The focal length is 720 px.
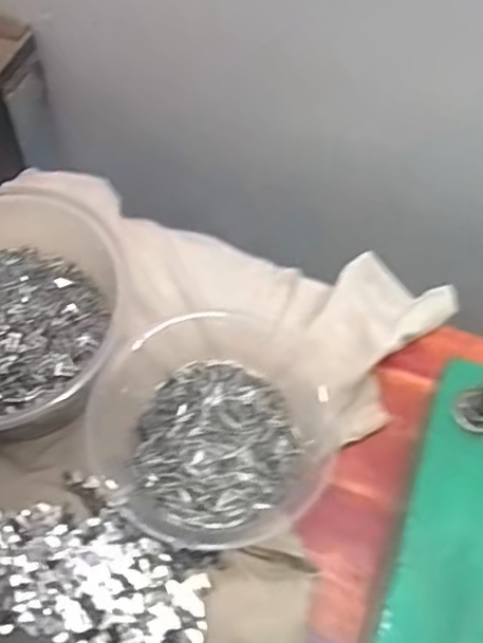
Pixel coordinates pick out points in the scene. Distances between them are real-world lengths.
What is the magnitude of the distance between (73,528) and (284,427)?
122mm

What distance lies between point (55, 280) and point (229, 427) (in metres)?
0.13

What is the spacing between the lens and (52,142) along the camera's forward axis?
645mm

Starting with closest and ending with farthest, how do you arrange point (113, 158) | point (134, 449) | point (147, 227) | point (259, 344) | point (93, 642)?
1. point (93, 642)
2. point (134, 449)
3. point (259, 344)
4. point (147, 227)
5. point (113, 158)

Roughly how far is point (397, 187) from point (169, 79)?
0.21 m

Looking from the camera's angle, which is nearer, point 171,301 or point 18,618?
point 18,618

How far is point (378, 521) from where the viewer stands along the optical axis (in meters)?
0.41

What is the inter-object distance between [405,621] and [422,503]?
52 mm

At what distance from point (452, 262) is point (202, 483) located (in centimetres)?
32.6

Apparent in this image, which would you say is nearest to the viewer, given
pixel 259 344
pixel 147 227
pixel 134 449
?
pixel 134 449

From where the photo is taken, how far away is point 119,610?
0.36 metres

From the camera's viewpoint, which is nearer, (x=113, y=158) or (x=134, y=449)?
(x=134, y=449)

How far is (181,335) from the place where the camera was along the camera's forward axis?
44.1 cm

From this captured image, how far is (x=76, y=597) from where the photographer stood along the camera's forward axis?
361mm

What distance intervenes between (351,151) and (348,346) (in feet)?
0.72

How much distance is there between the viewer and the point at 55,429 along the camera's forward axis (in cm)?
41.4

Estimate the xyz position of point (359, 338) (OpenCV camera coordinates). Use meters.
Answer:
(0.066, 0.008, 0.423)

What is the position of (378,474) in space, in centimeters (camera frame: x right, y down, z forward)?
(7.3, 8.1, 41.8)

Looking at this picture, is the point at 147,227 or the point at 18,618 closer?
the point at 18,618

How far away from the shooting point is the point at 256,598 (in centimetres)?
36.5

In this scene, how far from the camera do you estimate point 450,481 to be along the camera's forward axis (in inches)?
14.04

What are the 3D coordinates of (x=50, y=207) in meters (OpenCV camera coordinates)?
(-0.112, -0.067, 0.407)

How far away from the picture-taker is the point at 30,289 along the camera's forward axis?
0.40 metres
